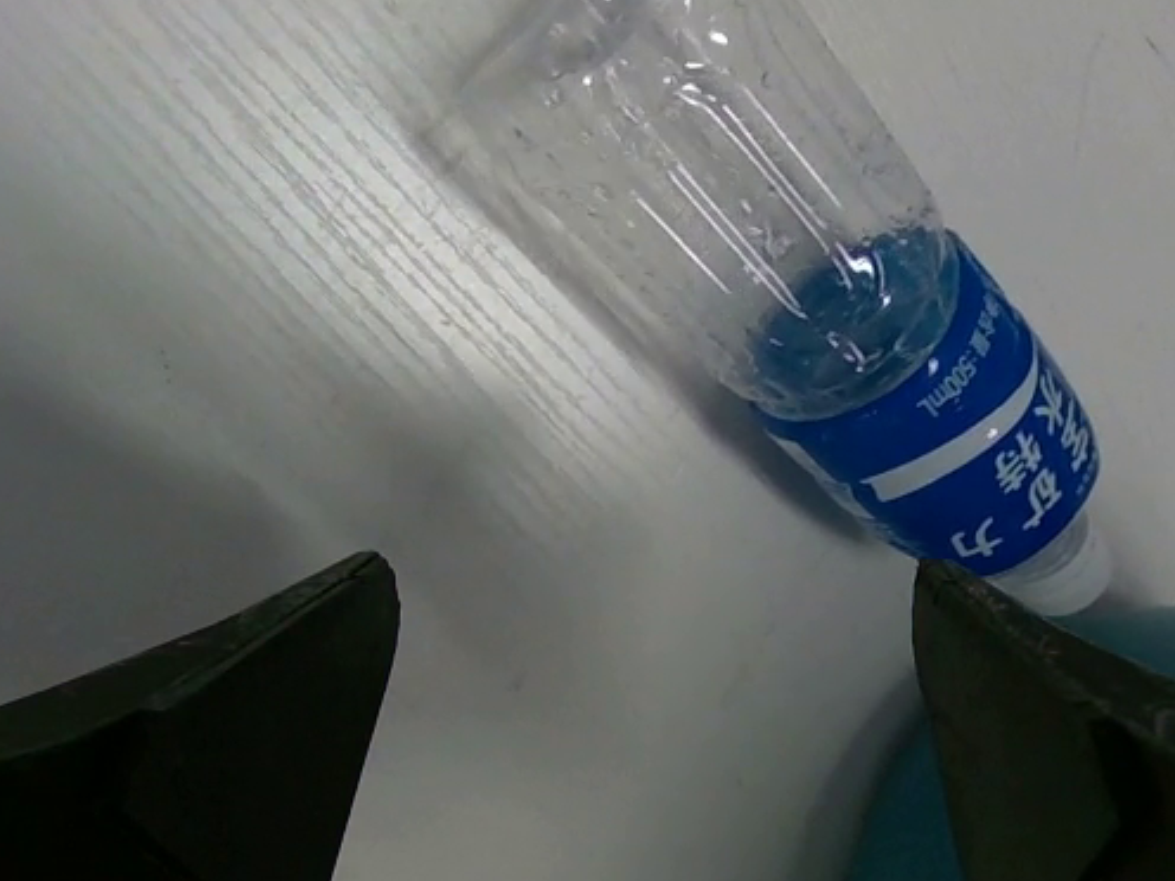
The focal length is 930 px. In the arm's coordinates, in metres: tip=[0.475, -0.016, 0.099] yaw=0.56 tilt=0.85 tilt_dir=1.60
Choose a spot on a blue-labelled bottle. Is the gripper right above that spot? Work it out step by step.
Blue-labelled bottle: at (662, 119)
Where the gripper would land: (491, 490)
Gap right in the picture ≈ 0.043 m
Gap up in the picture ≈ 0.086 m
Picture right, in the arm's axes = (cos(yaw), sin(yaw)) = (cos(0.56), sin(0.56)) = (0.847, 0.531)
Picture up, in the arm's axes = (-sin(yaw), cos(yaw)) = (-0.531, 0.847)
Move = gap right · picture right + gap up · picture up = 0.043 · (0.847, 0.531) + 0.086 · (-0.531, 0.847) = (-0.009, 0.096) m
Target = tip + move = (0.475, -0.016) + (-0.009, 0.096) = (0.466, 0.080) m
Length of the move = √((-0.009)² + 0.096²) = 0.096 m
Lined up (within 0.02 m)? 0.096 ≥ 0.02, so no
